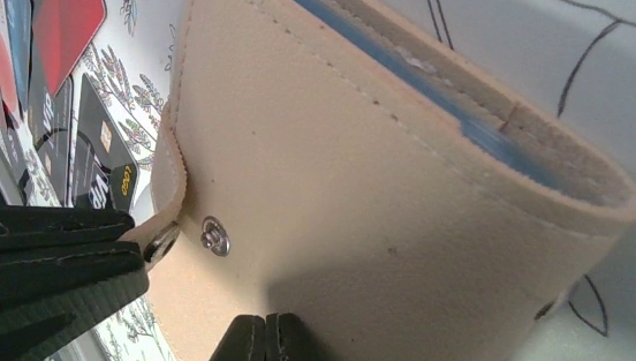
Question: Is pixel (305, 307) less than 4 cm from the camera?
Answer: No.

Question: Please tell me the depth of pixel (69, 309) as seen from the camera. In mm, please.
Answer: 82 mm.

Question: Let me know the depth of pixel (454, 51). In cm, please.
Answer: 7.1 cm.

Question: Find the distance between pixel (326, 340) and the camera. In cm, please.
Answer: 8.3 cm.

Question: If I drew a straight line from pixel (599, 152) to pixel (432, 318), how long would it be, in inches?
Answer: 1.1 in.

